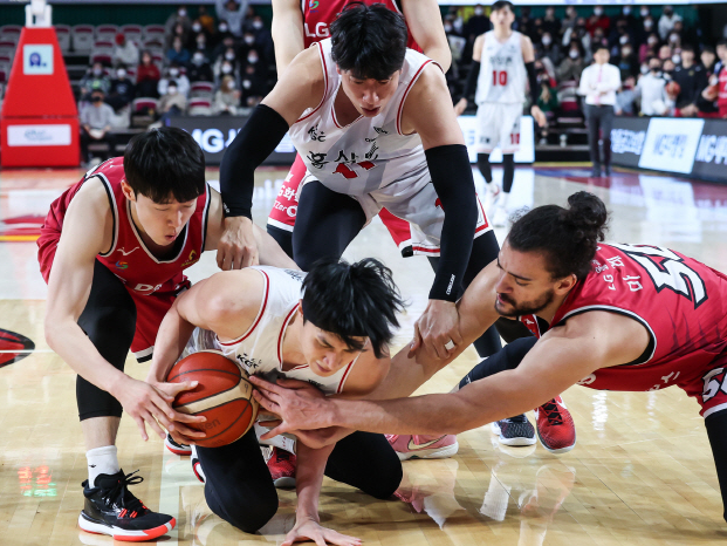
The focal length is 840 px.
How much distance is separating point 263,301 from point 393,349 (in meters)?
2.28

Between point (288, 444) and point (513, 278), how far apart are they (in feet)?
3.83

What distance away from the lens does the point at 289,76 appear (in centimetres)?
312

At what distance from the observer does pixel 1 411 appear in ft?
12.2

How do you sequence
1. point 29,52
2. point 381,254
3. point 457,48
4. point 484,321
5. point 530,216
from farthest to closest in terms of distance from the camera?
point 457,48 → point 29,52 → point 381,254 → point 484,321 → point 530,216

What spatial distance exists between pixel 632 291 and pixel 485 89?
7.30 metres

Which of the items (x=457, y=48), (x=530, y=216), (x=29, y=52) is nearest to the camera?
(x=530, y=216)

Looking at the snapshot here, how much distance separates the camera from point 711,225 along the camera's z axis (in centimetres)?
881

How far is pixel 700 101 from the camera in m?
14.5

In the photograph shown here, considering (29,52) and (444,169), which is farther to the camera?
(29,52)

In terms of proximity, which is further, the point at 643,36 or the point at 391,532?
the point at 643,36

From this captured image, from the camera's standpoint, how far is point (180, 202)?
258 centimetres

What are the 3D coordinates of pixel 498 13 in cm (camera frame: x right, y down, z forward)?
(150, -290, 935)

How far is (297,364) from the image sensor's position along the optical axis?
266 centimetres

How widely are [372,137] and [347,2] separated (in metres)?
0.65

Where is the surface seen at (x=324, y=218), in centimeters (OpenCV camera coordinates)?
(-17, -24, 362)

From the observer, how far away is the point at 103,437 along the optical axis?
2758 millimetres

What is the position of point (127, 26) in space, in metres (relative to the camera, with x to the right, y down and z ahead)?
(-5.49, -5.72, 19.36)

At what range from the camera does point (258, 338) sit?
2.61 metres

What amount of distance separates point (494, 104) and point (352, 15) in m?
7.06

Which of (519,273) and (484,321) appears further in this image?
(484,321)

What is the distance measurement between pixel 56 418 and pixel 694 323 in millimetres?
2650

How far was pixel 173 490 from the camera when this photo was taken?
3.03 metres
